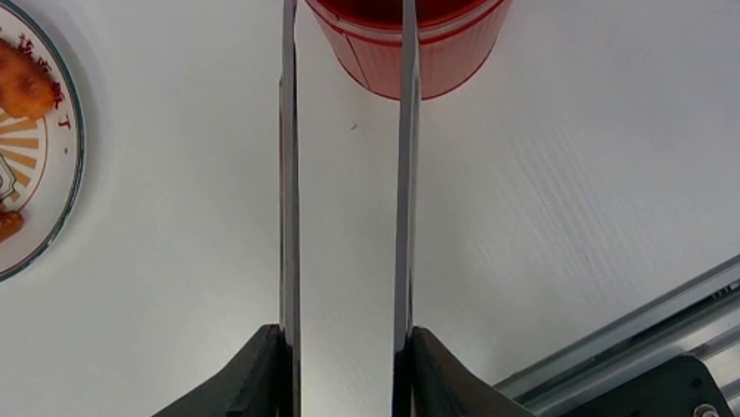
Prompt: Which vertical line of a 3x3 composition grid lies closer to the plate at (33,157): left or right?
Response: left

Prompt: Imagine arms parked at each side of the frame. Which arm, left or right, would need to stretch less to reach the plate at (33,157)?
Response: left

